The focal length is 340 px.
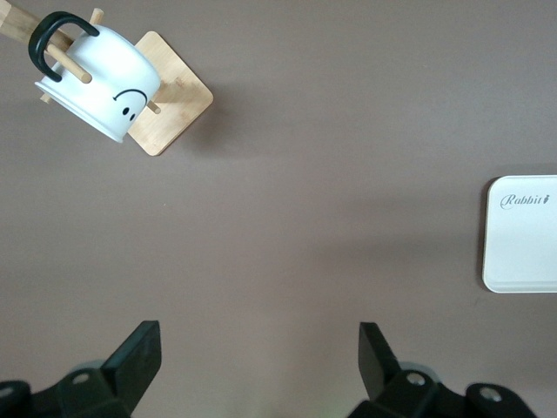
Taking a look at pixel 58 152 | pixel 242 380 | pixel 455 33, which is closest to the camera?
pixel 455 33

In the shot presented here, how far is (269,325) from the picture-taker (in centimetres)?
66.3

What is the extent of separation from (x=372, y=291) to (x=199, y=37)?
1.846 feet

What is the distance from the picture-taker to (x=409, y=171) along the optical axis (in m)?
0.615

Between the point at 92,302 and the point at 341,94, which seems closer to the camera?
the point at 341,94

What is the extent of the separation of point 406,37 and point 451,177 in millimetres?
261

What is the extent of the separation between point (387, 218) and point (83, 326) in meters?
0.638

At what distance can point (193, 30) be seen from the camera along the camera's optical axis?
59.1cm

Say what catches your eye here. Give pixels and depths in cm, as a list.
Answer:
- cup (110, 74): 33.0 cm

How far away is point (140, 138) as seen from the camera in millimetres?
611

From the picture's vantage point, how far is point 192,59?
1.962ft

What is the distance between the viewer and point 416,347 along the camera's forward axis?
0.661 metres

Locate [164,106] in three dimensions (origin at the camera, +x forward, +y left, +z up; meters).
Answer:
(0.603, 0.210, 0.190)

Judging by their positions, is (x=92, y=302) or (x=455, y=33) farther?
(x=92, y=302)

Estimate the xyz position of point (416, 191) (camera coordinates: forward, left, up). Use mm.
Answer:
(620, -249, 40)

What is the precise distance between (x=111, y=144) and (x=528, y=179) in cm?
76.7

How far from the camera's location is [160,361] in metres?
0.151

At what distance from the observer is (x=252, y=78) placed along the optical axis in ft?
1.969
